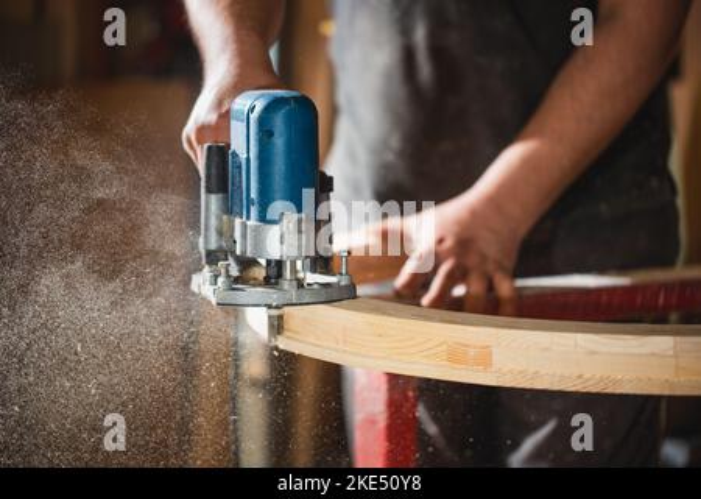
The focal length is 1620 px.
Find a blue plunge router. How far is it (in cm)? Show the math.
Pixel: (268, 209)
Endpoints: (265, 91), (270, 306)
Size in pixels = sqrt((270 - 265)^2 + (306 - 91)^2) = 215 px
Physical size ≈ 21.2 cm
Depth = focal length * physical size / size in pixels = 1620 * 21.2 / 215 = 159.7 cm
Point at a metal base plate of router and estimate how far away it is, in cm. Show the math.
Pixel: (273, 292)
Endpoints: (195, 292), (354, 292)
Size in pixels = 354 - 195 = 159 px
Physical size ≈ 15.7 cm
Depth = focal length * physical size / size in pixels = 1620 * 15.7 / 159 = 160.0 cm
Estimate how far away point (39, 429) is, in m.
1.86
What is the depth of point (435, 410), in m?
2.21
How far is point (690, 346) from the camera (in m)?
1.55
